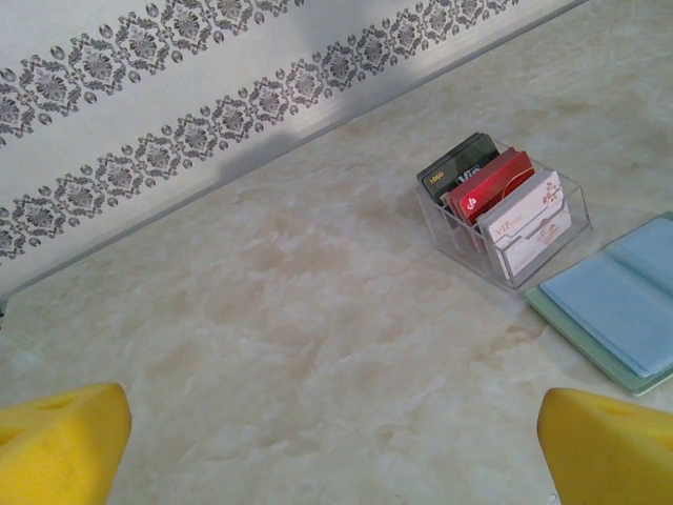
Question: Estimate the distance from the camera to the spot at (x=376, y=303).
1. 1093 mm
2. 387 mm
3. 651 mm
Answer: 2.

Question: Quick one: depth of the cards at pixel (x=492, y=187)?
1. 360 mm
2. 3230 mm
3. 748 mm
4. 1554 mm
Answer: 1.

Question: Work out how far the spot at (x=570, y=477) is from the camera's viewpoint.
1. 146 mm
2. 83 mm
Answer: 2.

